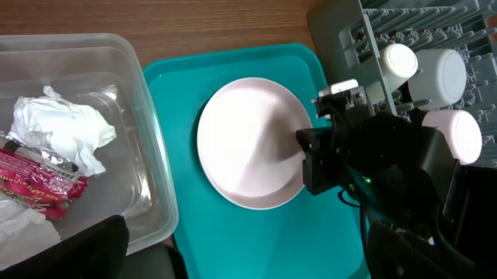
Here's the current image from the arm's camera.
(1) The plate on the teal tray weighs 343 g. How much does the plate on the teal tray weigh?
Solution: It weighs 343 g.
(2) Which way is the pale pink plate at pixel (x=241, y=143) from the fingertips, left or right, and how far in inches? Tell me briefly.
Solution: Something like 0.4 inches left.
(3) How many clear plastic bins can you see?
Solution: There is one clear plastic bin.
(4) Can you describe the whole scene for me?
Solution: You are looking down at a brown wooden surface with a teal tray in the middle and a pale pink plate on it. To the left is a clear bin containing crumpled white paper and a shiny red wrapper. On the right, your black gripper is near the plate, and behind it is a grey rack holding pale, rounded items.
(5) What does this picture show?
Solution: A pale plate lies on a teal tray between a clear bin holding some trash and a grey rack, with your black gripper reaching in from the right.
